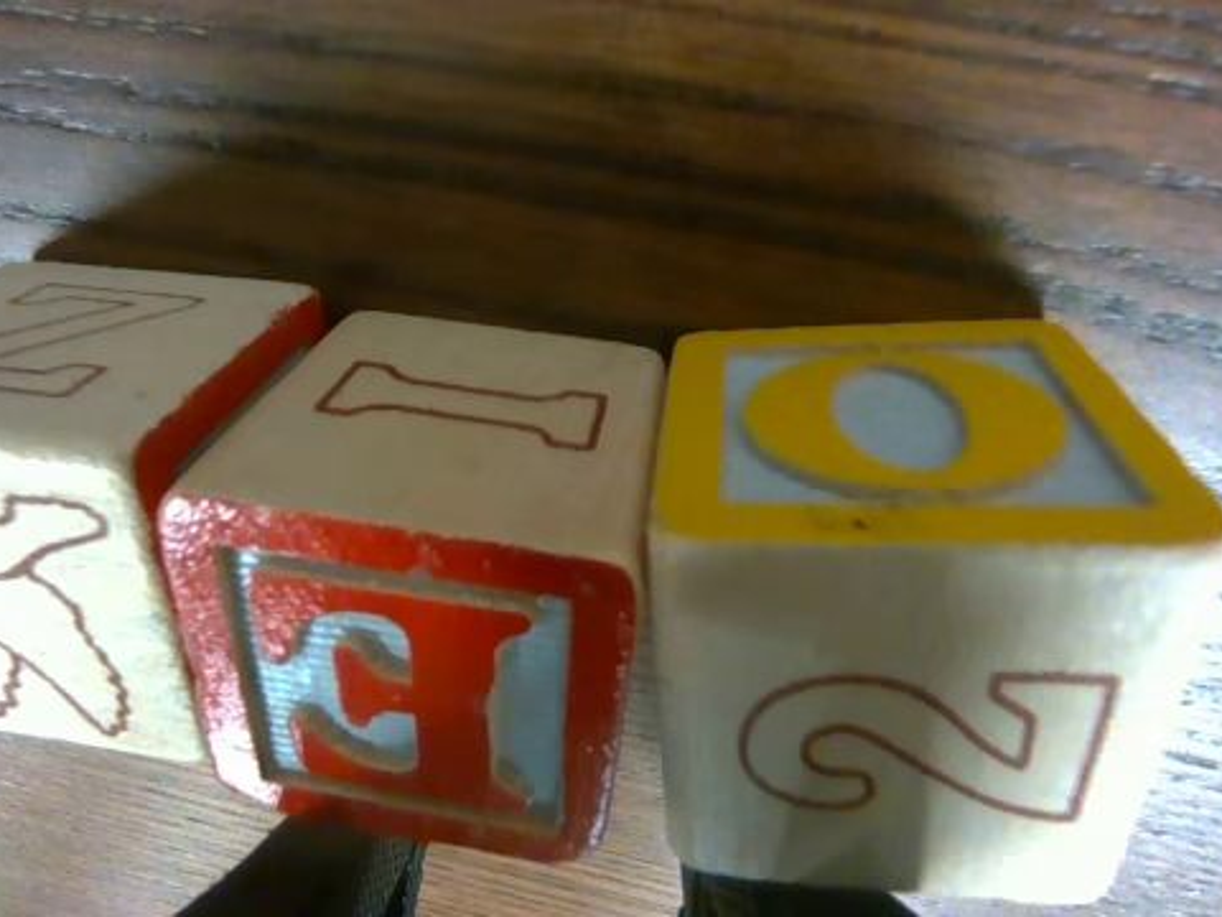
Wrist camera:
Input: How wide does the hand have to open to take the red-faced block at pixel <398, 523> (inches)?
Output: 1.2 in
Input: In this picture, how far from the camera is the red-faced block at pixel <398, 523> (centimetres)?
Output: 4.9 cm
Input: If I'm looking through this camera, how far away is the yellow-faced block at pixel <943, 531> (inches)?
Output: 1.8 in
